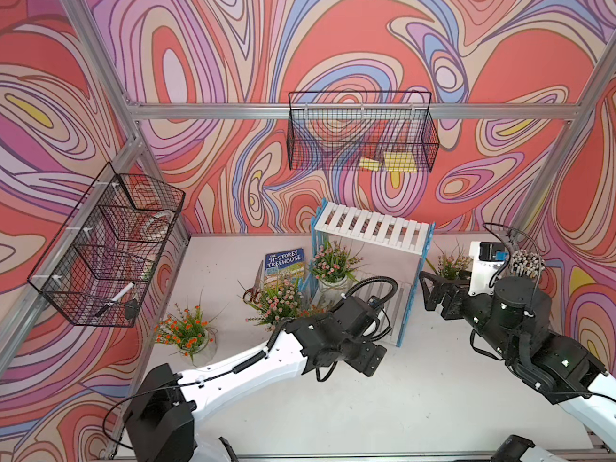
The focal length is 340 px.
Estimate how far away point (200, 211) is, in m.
1.185
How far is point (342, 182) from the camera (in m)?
1.118
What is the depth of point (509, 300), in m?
0.462
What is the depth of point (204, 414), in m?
0.429
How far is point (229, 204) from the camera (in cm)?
116.8
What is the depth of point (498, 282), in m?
0.489
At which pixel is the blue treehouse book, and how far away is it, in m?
(279, 267), 1.110 m
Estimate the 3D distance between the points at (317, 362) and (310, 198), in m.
0.720
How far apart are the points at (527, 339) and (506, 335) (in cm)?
4.1
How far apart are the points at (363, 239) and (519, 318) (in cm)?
44.5
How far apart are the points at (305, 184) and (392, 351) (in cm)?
58.4
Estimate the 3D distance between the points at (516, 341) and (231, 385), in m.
0.403
